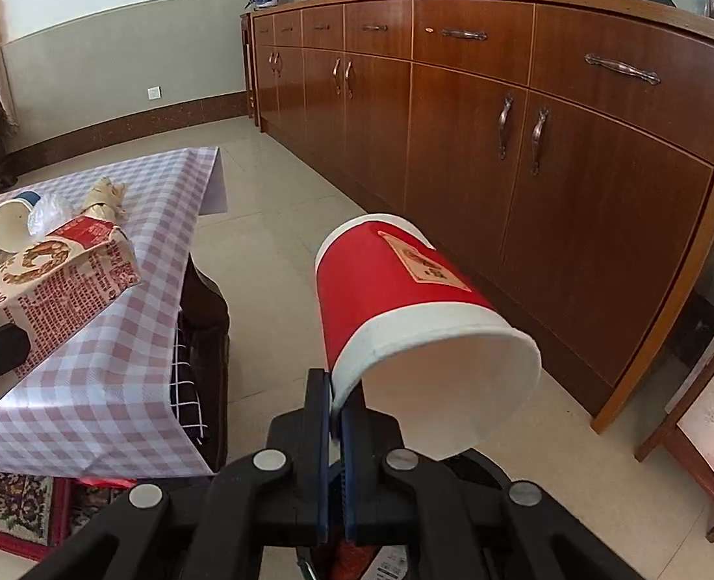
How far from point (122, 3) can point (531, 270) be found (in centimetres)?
280.3

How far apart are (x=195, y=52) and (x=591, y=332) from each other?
276.4 centimetres

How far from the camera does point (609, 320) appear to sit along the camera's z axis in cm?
63.3

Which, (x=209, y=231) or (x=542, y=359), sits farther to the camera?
(x=209, y=231)

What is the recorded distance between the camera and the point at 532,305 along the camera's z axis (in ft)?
2.67

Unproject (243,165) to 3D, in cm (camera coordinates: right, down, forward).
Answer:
(-54.6, -60.1, 181.4)

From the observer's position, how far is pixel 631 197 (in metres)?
0.53

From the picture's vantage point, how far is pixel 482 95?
746mm

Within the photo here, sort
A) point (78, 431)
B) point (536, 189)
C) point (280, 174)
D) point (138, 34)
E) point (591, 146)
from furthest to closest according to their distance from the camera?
point (138, 34), point (280, 174), point (536, 189), point (591, 146), point (78, 431)

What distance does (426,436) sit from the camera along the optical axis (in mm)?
152

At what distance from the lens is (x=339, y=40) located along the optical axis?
1.16m

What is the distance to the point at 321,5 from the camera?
1177mm

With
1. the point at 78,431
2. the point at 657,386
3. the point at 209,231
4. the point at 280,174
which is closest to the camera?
the point at 78,431

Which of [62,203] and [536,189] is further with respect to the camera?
[536,189]

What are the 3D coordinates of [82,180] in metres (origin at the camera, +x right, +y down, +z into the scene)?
(-0.465, -0.185, 0.545)

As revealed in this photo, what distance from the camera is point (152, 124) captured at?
2.36 metres

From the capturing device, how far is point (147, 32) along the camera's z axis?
1967 mm

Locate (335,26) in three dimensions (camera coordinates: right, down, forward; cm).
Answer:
(-5.9, -90.0, 115.4)

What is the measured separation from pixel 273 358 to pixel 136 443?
0.61 metres

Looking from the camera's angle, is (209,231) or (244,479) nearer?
(244,479)

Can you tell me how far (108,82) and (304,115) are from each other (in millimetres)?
1611

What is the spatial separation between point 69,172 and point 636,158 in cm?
273.0

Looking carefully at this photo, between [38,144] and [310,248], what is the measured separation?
2374 millimetres
